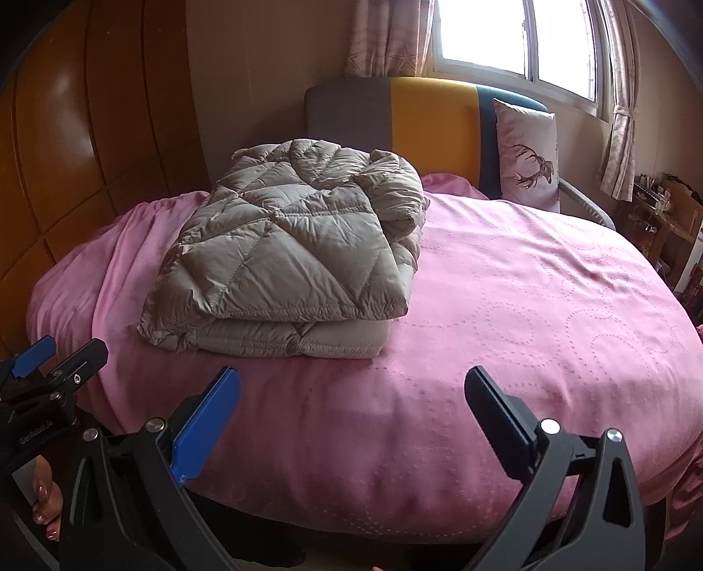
What's the z-distance of pixel x=538, y=198 from the camera? Give it in cm. Round it. Approximately 84 centimeters.
camera to pixel x=239, y=102 distance pls
Give it in cm. Round it. Approximately 118 centimeters.
Which one's nearer, pixel x=443, y=354 or pixel x=468, y=294? Pixel x=443, y=354.
How far is pixel x=236, y=214 from where the picture was taken? Give it in cm. Round it. Approximately 23 centimeters.
Need depth of pixel x=252, y=78 from the camera. Give it in cm. Round it. Approximately 107 centimeters.
Estimate depth: pixel x=246, y=507. Give it in cm. Round it. Approximately 16 centimeters.
Roughly how far is pixel x=443, y=354 from pixel x=246, y=507 in the actual scene? Give it in cm. Round it. Approximately 22 centimeters.
